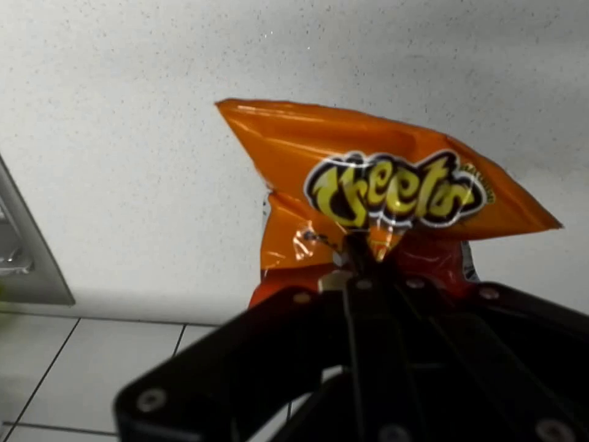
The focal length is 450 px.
The packet located at (328,135) — depth?
Options: 6in | 3in
-> 6in
Of the spot at pixel (497,198) and the spot at pixel (14,411), is the latter farther from the camera?
Options: No | Yes
-> Yes
Camera-to-spot at pixel (500,195) range?
Options: 6in | 3in
-> 6in
Check: the spot at pixel (565,72) nearer than 8in to camera?
Options: No | Yes
-> No
How far does the spot at pixel (14,411) sit from the packet located at (328,135)?
Options: 30in | 14in | 7in
-> 30in
